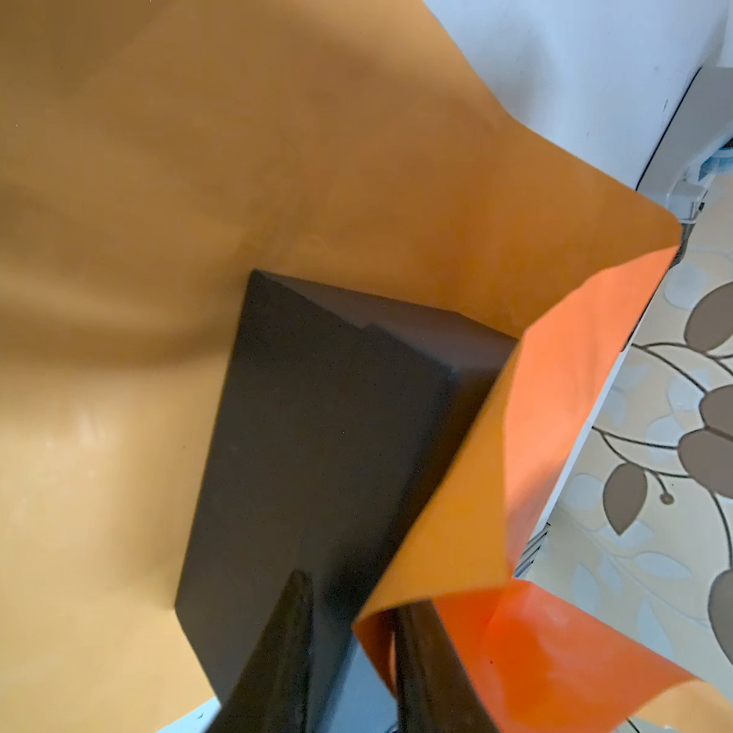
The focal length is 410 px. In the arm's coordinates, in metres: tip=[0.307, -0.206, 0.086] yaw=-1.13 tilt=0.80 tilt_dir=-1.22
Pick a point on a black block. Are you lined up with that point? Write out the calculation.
Black block: pixel (360, 377)
Going straight down, the gripper lands at: (316, 556)
Offset right in the picture ≈ 0.016 m
Offset up in the picture ≈ 0.042 m
Picture right, in the arm's axes = (cos(yaw), sin(yaw)) = (cos(-1.13), sin(-1.13)) = (0.427, -0.904)
Picture up, in the arm's axes = (-sin(yaw), cos(yaw)) = (0.904, 0.427)
Move = offset right × picture right + offset up × picture up = 0.016 × (0.427, -0.904) + 0.042 × (0.904, 0.427) = (0.045, 0.003) m
New position = tip + move = (0.307, -0.206) + (0.045, 0.003) = (0.352, -0.203) m
Distance to move = √(0.045² + 0.003²) = 0.045 m
Lined up (within 0.02 m)? 0.045 ≥ 0.02, so no
